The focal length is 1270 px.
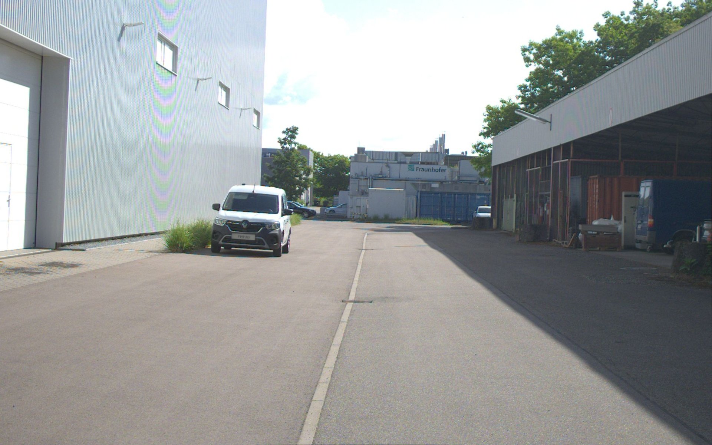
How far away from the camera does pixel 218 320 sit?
15552 millimetres

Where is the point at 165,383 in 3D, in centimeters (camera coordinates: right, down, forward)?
(-150, 131, 1009)

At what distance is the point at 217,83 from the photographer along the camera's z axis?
5278 cm

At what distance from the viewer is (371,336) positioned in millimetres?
14732

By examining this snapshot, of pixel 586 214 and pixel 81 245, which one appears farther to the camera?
pixel 586 214

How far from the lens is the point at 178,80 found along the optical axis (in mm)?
42789

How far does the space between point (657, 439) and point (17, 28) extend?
61.5 feet

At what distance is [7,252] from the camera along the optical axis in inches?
1039

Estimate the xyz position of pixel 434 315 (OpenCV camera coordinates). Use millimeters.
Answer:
(1124, 1340, 17693)

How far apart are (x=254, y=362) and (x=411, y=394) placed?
7.21 ft

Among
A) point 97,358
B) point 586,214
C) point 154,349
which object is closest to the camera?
point 97,358

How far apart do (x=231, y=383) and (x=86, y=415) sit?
193cm

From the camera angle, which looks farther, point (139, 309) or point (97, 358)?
point (139, 309)

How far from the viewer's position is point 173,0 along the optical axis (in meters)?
41.3

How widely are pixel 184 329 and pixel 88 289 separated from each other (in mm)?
4852

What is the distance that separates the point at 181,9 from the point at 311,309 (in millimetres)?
26605

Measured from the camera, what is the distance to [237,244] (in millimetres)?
32355

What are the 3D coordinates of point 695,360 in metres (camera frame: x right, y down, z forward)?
(3.34, 1.39, 12.42)

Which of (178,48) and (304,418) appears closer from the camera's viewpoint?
(304,418)

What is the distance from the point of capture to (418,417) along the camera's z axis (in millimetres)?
9083

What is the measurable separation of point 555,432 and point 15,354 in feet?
16.7

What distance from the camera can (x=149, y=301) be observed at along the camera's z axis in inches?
693

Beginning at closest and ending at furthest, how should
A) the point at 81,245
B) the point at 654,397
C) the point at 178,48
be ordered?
1. the point at 654,397
2. the point at 81,245
3. the point at 178,48
